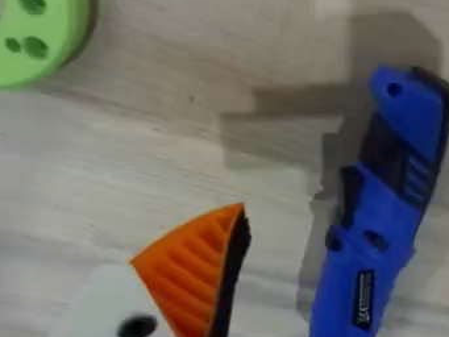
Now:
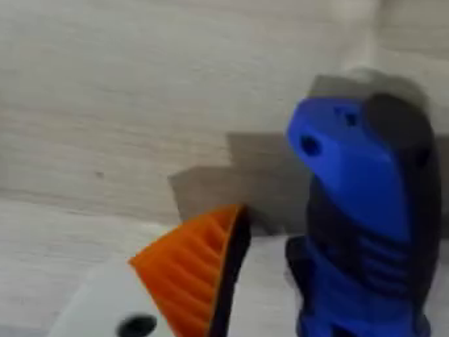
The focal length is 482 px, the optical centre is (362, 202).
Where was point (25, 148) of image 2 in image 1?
[140, 68]
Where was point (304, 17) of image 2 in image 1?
[378, 8]
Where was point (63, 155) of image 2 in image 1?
[169, 78]
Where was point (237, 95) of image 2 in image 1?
[318, 52]
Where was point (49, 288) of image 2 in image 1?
[99, 197]
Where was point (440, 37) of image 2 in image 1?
out of view
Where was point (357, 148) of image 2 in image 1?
[415, 86]
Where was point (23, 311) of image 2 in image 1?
[62, 219]
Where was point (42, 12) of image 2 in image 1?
out of view
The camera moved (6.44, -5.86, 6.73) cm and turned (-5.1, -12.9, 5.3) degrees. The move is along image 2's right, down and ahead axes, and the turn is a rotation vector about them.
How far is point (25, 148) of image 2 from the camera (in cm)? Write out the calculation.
Match in image 1: (140, 68)
Lens distortion: small
Corrected for the turn = (140, 68) rotated by (5.1, 12.9, -5.3) degrees = (245, 48)
Disparity in x = 245 − 25 = 220 px
Pixels from centre = 245 − 362 = -117 px
Depth = (focal length × move right − pixels from centre × move ahead) ÷ disparity = (482 × 6.44 − (-117) × 6.73) ÷ 220 = (3104.08 − (-787.41)) ÷ 220 = 3891.49 ÷ 220 = 17.7 cm
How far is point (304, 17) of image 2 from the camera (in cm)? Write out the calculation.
Match in image 1: (378, 8)
Lens distortion: small
Corrected for the turn = (378, 8) rotated by (5.1, 12.9, -5.3) degrees = (471, -57)
Disparity in x = 471 − 304 = 167 px
Pixels from centre = 471 − 362 = 109 px
Depth = (focal length × move right − pixels from centre × move ahead) ÷ disparity = (482 × 6.44 − 109 × 6.73) ÷ 167 = (3104.08 − 733.57) ÷ 167 = 2370.51 ÷ 167 = 14.2 cm
